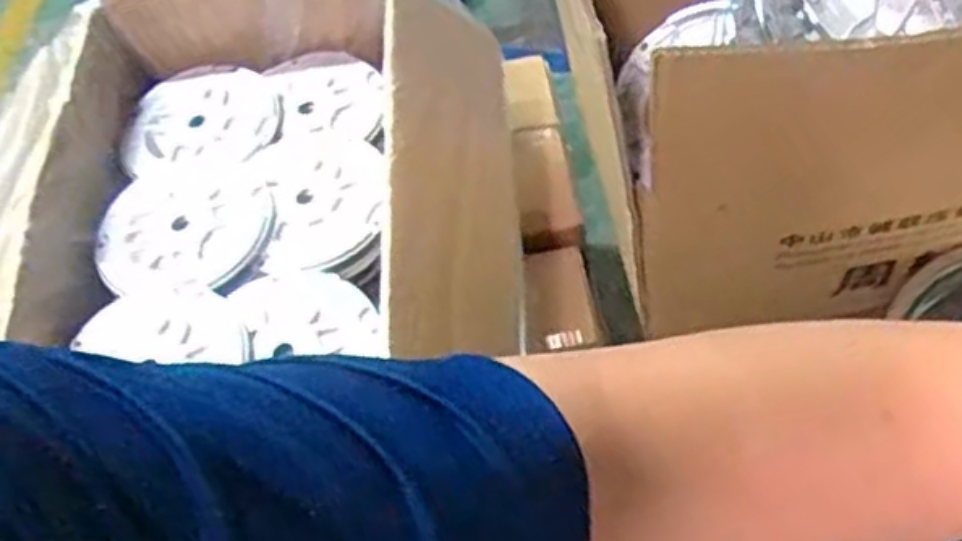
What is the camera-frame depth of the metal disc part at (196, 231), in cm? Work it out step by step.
Opposite edges: (97, 233), (272, 231)
Physical span across the view ≈ 14.1 cm
Span in the image = √((272 - 97)² + (233 - 231)²) = 175 px
Focal length ≈ 980 px
Distance from the camera = focal length · physical span / span in the image = 980 · 14.1 / 175 = 79.0 cm
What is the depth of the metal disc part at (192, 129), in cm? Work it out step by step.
Opposite edges: (123, 139), (283, 114)
Physical span across the view ≈ 14.1 cm
Span in the image = √((283 - 123)² + (139 - 114)²) = 162 px
Distance from the camera = focal length · physical span / span in the image = 980 · 14.1 / 162 = 85.3 cm
